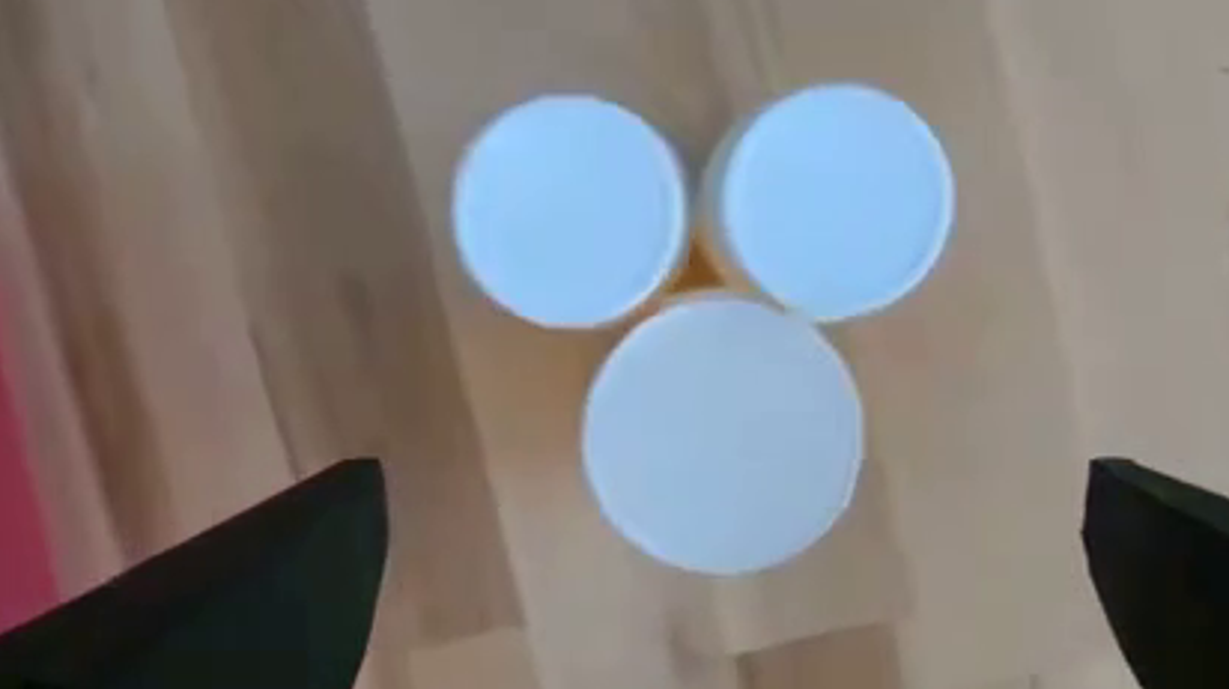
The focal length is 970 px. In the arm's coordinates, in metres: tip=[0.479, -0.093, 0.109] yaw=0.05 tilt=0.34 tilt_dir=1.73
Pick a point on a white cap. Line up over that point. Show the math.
White cap: at (723, 401)
Where the gripper would land: (734, 439)
Error right in the picture ~ -0.002 m
Error up in the picture ~ 0.006 m
Picture right, in the arm's axes = (cos(yaw), sin(yaw)) = (cos(0.05), sin(0.05)) = (0.999, 0.050)
Picture up, in the arm's axes = (-sin(yaw), cos(yaw)) = (-0.050, 0.999)
Move = error right * picture right + error up * picture up = -0.002 * (0.999, 0.050) + 0.006 * (-0.050, 0.999) = (-0.002, 0.006) m
Target = tip + move = (0.479, -0.093) + (-0.002, 0.006) = (0.477, -0.087) m
Distance to move = sqrt((-0.002)**2 + 0.006**2) = 0.006 m
Lined up already (within 0.02 m)? 0.006 < 0.02, so yes
